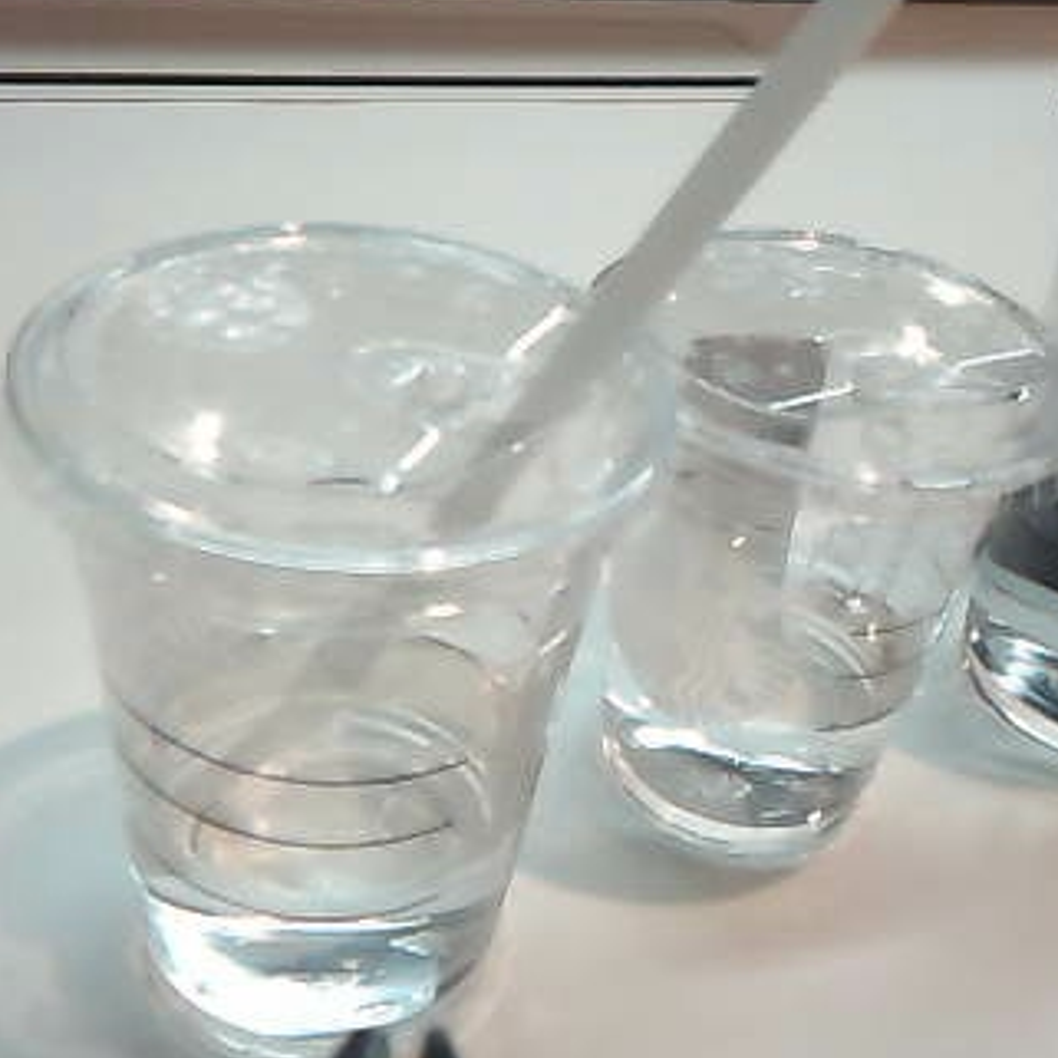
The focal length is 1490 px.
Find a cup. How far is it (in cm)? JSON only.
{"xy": [242, 410], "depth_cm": 21.0}
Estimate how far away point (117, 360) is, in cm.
21.2
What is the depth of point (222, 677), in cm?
20.3
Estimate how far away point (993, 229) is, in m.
0.616
